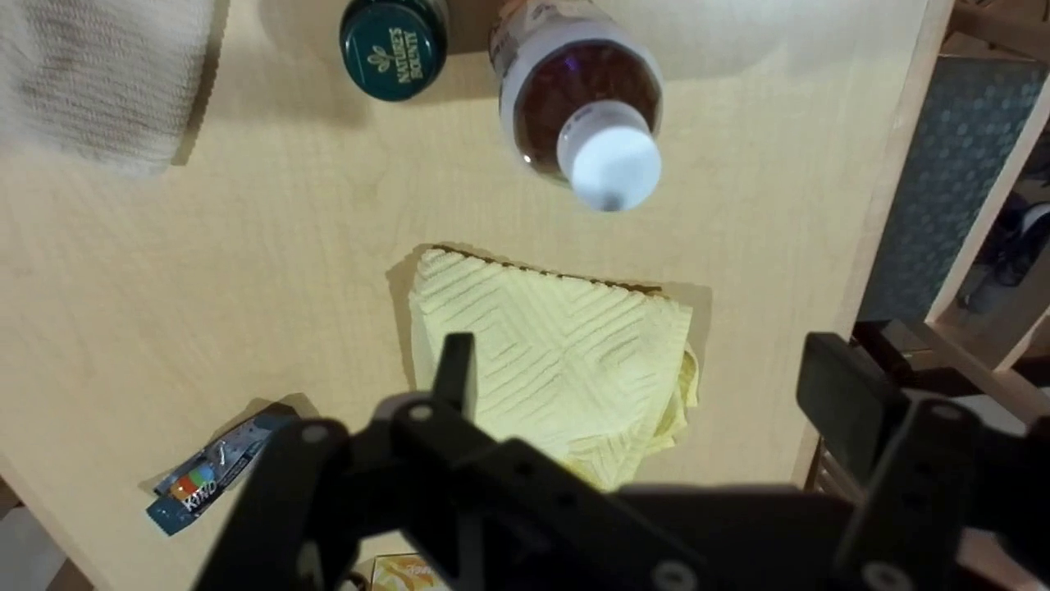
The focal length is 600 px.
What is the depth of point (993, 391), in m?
0.90
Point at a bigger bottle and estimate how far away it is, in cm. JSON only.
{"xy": [581, 80], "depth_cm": 21.1}
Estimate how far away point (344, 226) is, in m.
0.42
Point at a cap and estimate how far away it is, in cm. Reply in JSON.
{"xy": [610, 165], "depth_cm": 18.5}
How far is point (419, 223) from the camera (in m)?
0.42
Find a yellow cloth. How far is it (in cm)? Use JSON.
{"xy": [588, 376], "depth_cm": 45.4}
